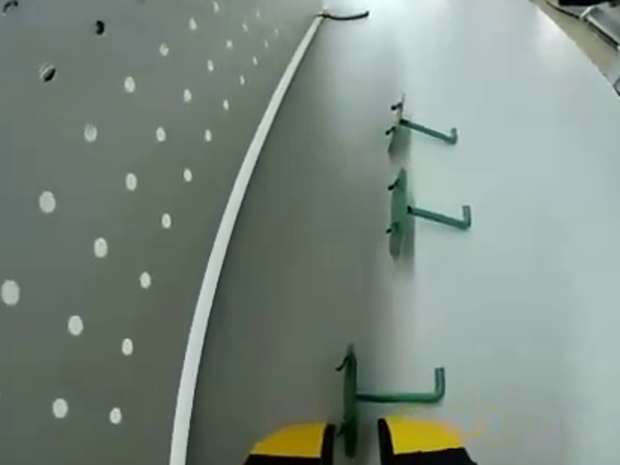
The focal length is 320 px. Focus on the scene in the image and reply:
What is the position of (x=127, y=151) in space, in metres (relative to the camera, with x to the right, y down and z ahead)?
(-0.065, -0.030, 0.096)

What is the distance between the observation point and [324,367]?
128mm

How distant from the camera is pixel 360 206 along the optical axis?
0.169 meters

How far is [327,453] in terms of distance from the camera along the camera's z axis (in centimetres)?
7.7

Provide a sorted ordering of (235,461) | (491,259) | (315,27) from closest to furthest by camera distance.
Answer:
(235,461), (491,259), (315,27)

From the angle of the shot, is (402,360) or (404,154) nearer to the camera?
(402,360)

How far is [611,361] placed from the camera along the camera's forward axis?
95 mm

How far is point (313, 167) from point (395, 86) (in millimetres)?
105

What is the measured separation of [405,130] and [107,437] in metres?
0.225

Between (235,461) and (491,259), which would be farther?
(491,259)

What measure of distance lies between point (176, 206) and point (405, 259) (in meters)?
0.108

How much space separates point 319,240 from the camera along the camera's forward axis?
162mm

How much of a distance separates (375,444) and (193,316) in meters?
0.101

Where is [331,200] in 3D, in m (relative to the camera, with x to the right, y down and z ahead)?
(0.012, -0.017, 0.174)

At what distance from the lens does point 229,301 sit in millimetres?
154

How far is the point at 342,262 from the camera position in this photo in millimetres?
153

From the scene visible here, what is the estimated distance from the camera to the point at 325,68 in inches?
10.08

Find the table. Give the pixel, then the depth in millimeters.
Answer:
(560, 268), 128 millimeters
